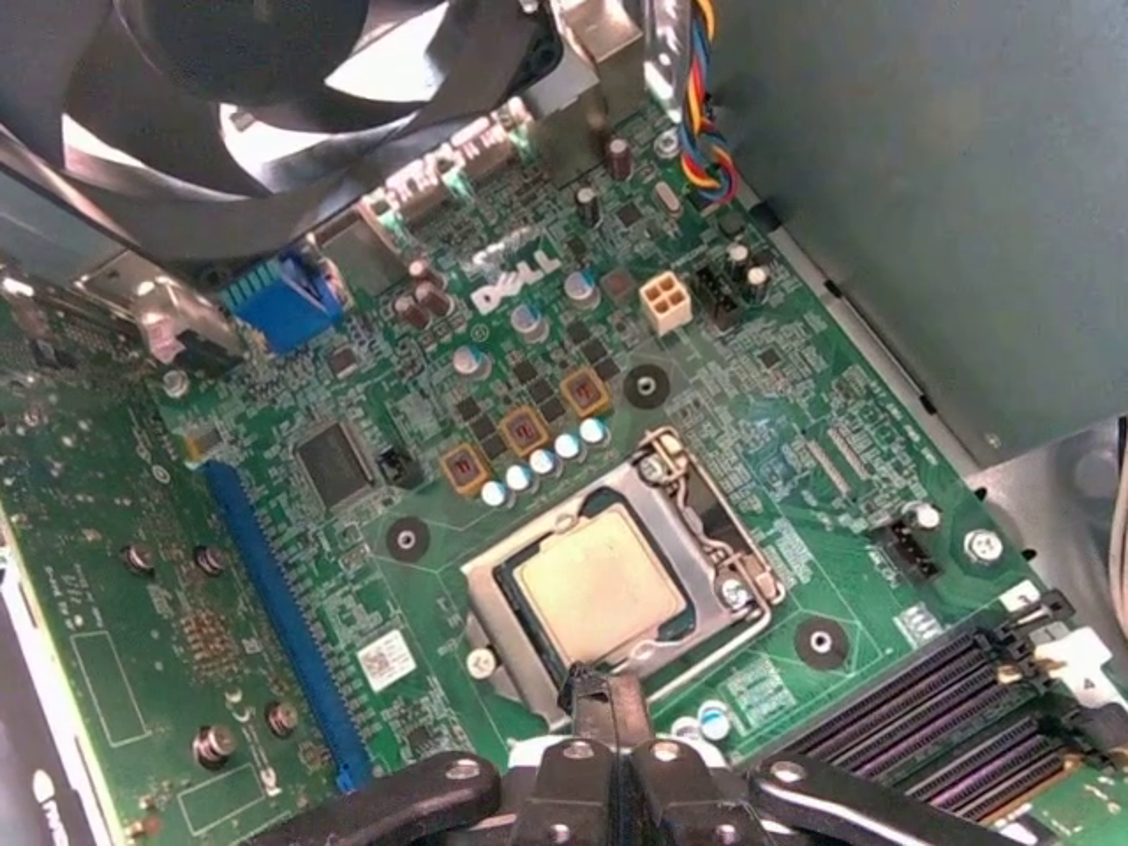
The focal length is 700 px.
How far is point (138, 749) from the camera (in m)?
0.122
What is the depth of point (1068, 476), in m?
0.174
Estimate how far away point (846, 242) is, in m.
0.174
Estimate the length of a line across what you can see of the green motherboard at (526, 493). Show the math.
Real size ≈ 18.7 cm
Endpoints: (59, 651), (877, 376)
Size in the image = √((877 - 59)² + (651 - 376)²) = 863 px
